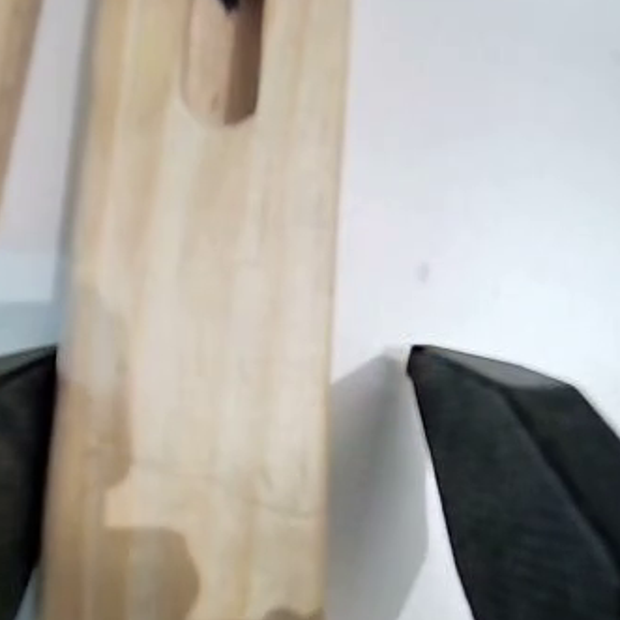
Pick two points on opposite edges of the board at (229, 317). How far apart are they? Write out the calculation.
Actual size ≈ 3.8 cm
Opposite edges: (72, 310), (330, 322)
Size in the image = sqrt((330 - 72)^2 + (322 - 310)^2) = 258 px
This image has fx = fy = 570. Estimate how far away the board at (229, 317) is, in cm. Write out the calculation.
Distance from the camera = focal length * actual size / size in the image = 570 * 3.8 / 258 = 8.4 cm
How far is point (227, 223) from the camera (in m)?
0.09
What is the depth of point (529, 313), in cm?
11.1
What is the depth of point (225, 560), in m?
0.08
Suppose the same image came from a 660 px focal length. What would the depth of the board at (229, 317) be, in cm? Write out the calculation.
Distance from the camera = focal length * actual size / size in the image = 660 * 3.8 / 258 = 9.7 cm
